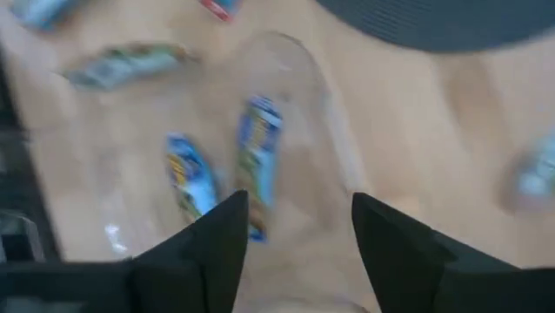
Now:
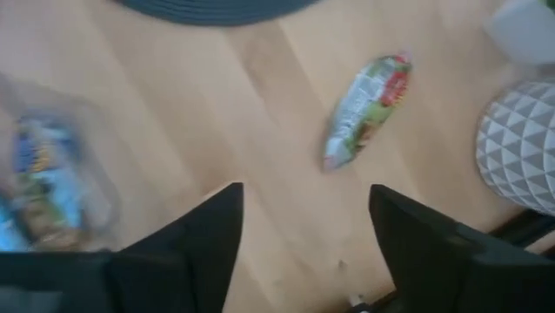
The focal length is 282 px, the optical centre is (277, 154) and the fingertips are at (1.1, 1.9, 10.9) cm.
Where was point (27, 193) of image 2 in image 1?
[239, 163]
